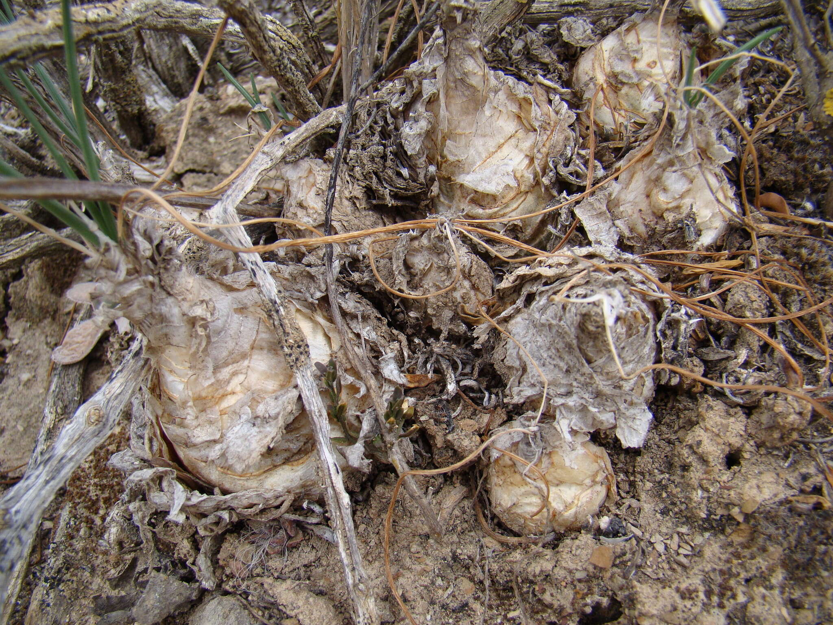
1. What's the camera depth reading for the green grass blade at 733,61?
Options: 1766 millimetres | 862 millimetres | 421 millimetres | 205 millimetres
205 millimetres
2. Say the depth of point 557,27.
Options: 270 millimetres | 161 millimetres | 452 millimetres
270 millimetres
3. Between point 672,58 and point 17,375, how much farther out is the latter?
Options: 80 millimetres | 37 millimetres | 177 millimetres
37 millimetres
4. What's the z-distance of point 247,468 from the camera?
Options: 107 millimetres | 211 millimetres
211 millimetres
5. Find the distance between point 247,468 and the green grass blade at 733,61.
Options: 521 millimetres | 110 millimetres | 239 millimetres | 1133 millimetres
239 millimetres
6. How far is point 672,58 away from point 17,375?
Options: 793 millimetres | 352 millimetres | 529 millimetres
352 millimetres
